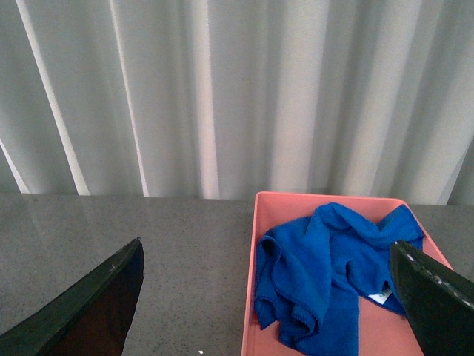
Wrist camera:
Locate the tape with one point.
I don't see any tape in this image.
